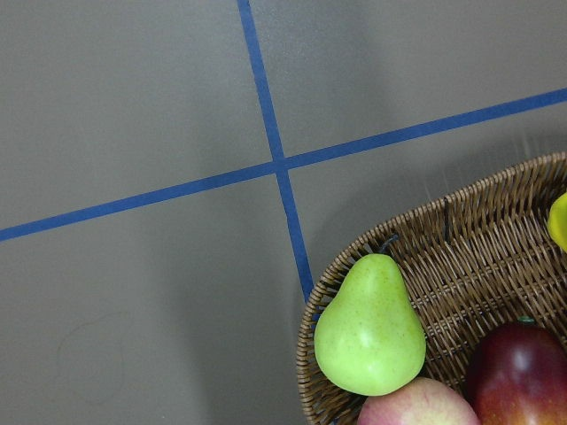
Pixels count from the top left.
Checking: how far is the green pear at (370, 328) from my camera right now? Use a full sentence. The distance between the lens and the green pear at (370, 328) is 0.265 meters.
Checking: how far is pixel (508, 260) from my camera right now? Use a full sentence. The distance between the lens and pixel (508, 260) is 0.310 meters.
Checking: how far is pixel (431, 35) from my camera right now? Use a full sentence. The distance between the lens and pixel (431, 35) is 0.342 meters.
Checking: how far is pixel (105, 146) from my camera right now? Use a full sentence. The distance between the lens and pixel (105, 146) is 0.366 meters.
Checking: how far is pixel (257, 228) from my camera right now? Use a full sentence. The distance between the lens and pixel (257, 228) is 0.355 meters.
Checking: how far is pixel (372, 30) from my camera right now? Use a full sentence. The distance between the lens and pixel (372, 30) is 0.346 meters.
Guess how far pixel (433, 125) is from the lens. Use a full sentence. The distance from the camera to pixel (433, 125) comes out to 0.342 meters.
